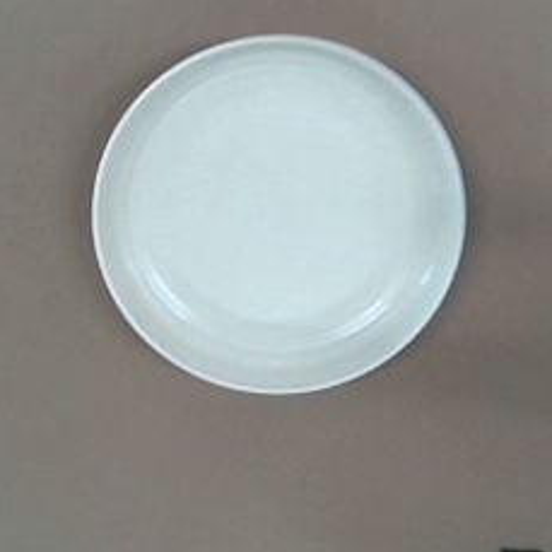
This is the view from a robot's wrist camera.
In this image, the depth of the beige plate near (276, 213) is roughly 514 millimeters.
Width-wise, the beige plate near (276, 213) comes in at 200 millimeters.
